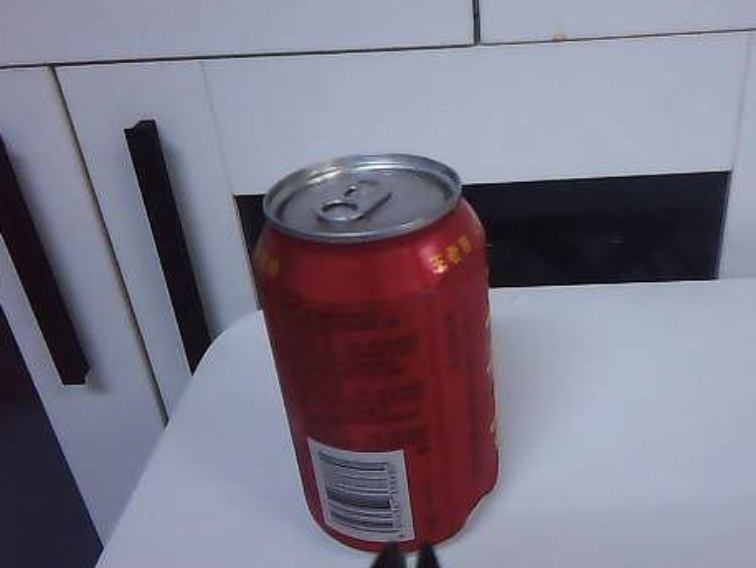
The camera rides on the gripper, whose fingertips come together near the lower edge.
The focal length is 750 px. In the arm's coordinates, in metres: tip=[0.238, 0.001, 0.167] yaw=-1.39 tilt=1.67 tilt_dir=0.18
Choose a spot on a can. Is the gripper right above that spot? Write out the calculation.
Can: at (378, 345)
Spot straight below the gripper: below the image
Gap right in the image: about -0.019 m
Gap up in the image: about 0.094 m
Image right, in the arm's axes = (cos(yaw), sin(yaw)) = (cos(-1.39), sin(-1.39)) = (0.180, -0.984)
Image up, in the arm's axes = (-sin(yaw), cos(yaw)) = (0.984, 0.180)
Move = gap right * image right + gap up * image up = -0.019 * (0.180, -0.984) + 0.094 * (0.984, 0.180) = (0.089, 0.036) m
New position = tip + move = (0.238, 0.001) + (0.089, 0.036) = (0.327, 0.037) m
Length of the move = sqrt(0.089^2 + 0.036^2) = 0.096 m
Lined up (within 0.02 m)? 0.096 >= 0.02, so no
